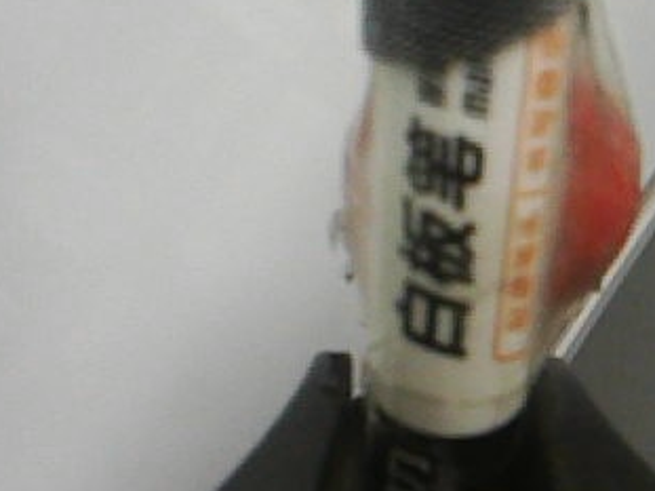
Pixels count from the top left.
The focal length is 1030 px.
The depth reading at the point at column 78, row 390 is 278 mm.
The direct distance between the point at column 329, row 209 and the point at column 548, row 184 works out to 207 mm.
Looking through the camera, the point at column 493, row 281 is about 93 mm away.
